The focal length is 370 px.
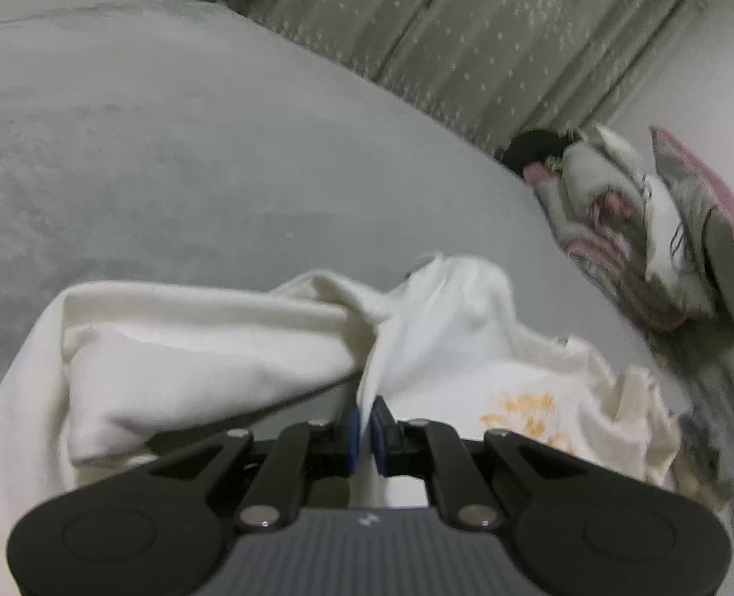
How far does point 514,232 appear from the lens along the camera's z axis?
66.1 centimetres

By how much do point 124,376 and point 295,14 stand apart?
242.6cm

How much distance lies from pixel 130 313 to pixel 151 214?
102mm

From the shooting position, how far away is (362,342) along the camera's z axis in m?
0.195

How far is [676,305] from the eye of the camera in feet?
2.306

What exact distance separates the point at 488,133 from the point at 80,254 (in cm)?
232.7

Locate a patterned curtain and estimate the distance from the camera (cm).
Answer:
[484,44], 172.4 cm

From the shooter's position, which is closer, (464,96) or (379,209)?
(379,209)

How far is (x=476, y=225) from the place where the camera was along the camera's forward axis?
1.790ft

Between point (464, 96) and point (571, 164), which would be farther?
point (464, 96)

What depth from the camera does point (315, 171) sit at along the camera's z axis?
14.94 inches

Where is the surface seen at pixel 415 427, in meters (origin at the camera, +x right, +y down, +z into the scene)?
(0.014, 0.038, 0.102)

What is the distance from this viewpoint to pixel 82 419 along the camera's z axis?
0.104 meters

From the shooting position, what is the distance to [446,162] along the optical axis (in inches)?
29.36

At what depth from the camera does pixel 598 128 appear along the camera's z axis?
979 mm

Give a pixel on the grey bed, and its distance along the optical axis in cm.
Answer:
(172,167), 25.7 cm

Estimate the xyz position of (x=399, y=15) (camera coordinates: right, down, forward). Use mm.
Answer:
(185, -1686, 1693)

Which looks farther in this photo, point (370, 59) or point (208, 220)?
point (370, 59)

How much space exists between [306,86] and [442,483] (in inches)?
29.81
